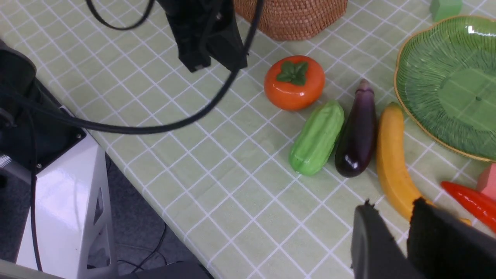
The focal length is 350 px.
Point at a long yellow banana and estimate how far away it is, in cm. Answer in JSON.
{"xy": [391, 155], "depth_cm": 44.5}
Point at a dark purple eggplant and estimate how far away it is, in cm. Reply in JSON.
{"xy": [358, 131], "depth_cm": 46.3}
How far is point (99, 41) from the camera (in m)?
0.66
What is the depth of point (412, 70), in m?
0.53
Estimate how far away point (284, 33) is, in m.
0.58
